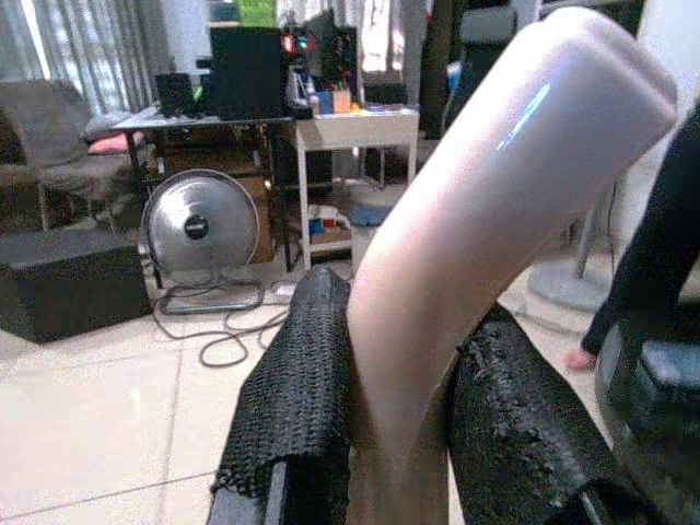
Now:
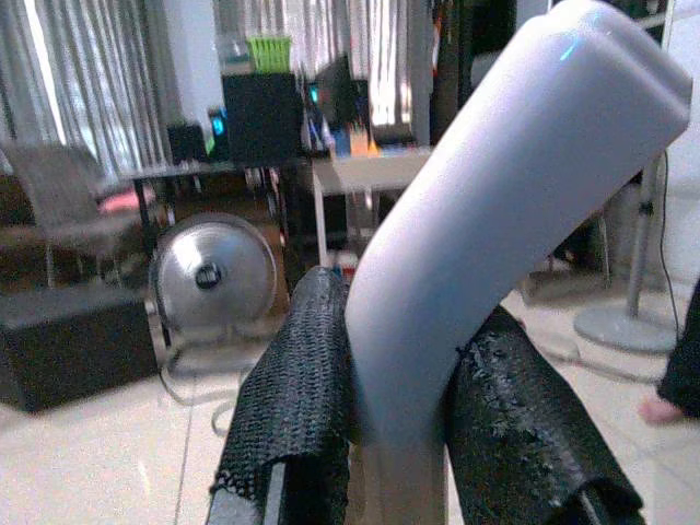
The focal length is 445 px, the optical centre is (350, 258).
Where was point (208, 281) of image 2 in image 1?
[196, 231]
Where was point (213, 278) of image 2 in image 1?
[201, 228]
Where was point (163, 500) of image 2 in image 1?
[158, 419]
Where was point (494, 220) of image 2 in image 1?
moved
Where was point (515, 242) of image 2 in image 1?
on the gripper
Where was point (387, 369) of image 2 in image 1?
moved
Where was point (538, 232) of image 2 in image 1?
on the gripper
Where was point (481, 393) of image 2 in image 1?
on the gripper
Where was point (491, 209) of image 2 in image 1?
moved
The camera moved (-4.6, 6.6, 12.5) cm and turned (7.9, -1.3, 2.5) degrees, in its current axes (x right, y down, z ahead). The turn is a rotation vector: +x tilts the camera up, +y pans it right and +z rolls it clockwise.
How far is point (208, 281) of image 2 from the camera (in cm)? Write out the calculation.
Match in image 1: (196, 231)
Lens distortion: small
Without the rotation = (196, 231) rotated by (-7.9, 1.3, -2.5) degrees = (207, 299)
Disparity in y = 299 - 281 = 18 px
Pixels from centre = 299 - 258 = 41 px
Depth = (focal length × move down - pixels from centre × move ahead) / disparity = (445 × 6.6 - 41 × 12.5) / 18 = (2937 - 512.5) / 18 = 2424.5 / 18 = 134.7 cm
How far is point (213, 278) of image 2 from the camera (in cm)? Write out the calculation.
Match in image 1: (201, 228)
Lens distortion: small
Without the rotation = (201, 228) rotated by (-7.9, 1.3, -2.5) degrees = (212, 296)
Disparity in y = 296 - 278 = 18 px
Pixels from centre = 296 - 258 = 38 px
Depth = (focal length × move down - pixels from centre × move ahead) / disparity = (445 × 6.6 - 38 × 12.5) / 18 = (2937 - 475) / 18 = 2462 / 18 = 136.8 cm
